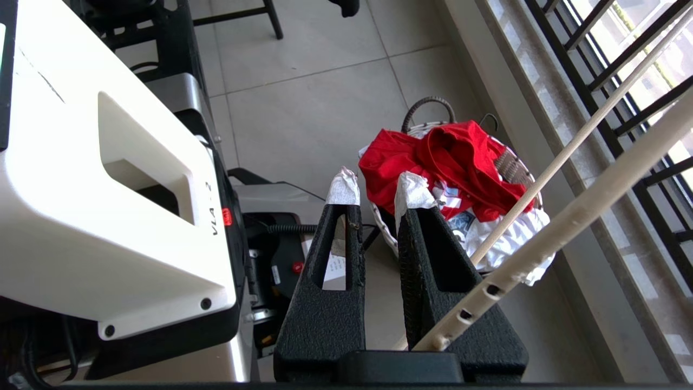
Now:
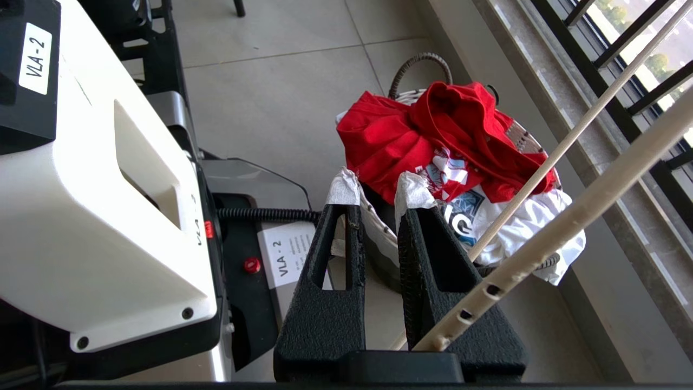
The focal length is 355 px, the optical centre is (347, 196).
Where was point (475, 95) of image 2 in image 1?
[468, 136]
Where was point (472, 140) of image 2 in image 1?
[465, 172]
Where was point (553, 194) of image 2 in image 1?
[532, 213]
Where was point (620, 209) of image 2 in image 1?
[602, 219]
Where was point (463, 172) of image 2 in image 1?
[456, 199]
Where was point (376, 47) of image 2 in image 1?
[400, 59]
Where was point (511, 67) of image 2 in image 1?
[517, 86]
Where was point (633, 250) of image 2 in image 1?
[610, 254]
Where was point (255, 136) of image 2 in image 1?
[296, 150]
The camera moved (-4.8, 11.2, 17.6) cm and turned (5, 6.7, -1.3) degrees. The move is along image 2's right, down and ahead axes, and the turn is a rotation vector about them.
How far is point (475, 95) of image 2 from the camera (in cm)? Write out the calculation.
In image 1: (468, 136)
Lens distortion: small
Corrected for the turn = (468, 136) rotated by (-5, -6.7, 1.3) degrees = (423, 171)
Parallax in y = 171 - 95 = 76 px
Pixels from centre = 171 - 196 = -25 px
Depth = (focal length * move down - pixels from centre * move ahead) / parallax = (355 * 11.2 - (-25) * 17.6) / 76 = (3976 - (-440)) / 76 = 4416 / 76 = 58.1 cm
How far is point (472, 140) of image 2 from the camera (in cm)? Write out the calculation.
In image 1: (465, 172)
Lens distortion: small
Corrected for the turn = (465, 172) rotated by (-5, -6.7, 1.3) degrees = (420, 205)
Parallax in y = 205 - 140 = 65 px
Pixels from centre = 205 - 196 = 9 px
Depth = (focal length * move down - pixels from centre * move ahead) / parallax = (355 * 11.2 - 9 * 17.6) / 65 = (3976 - 158.4) / 65 = 3817.6 / 65 = 58.7 cm
